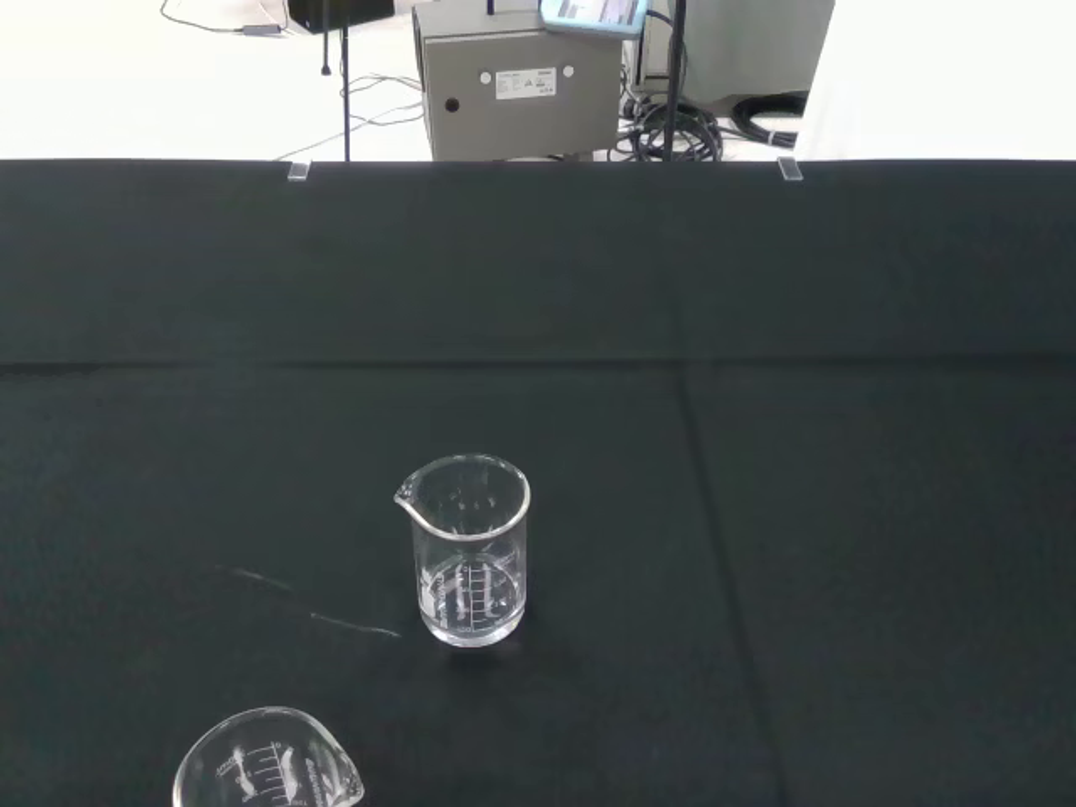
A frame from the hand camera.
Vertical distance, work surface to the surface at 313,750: 88mm.
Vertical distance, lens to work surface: 502mm.
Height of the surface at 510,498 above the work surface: 83mm.
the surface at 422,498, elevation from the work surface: 83mm.
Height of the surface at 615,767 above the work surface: 0mm.
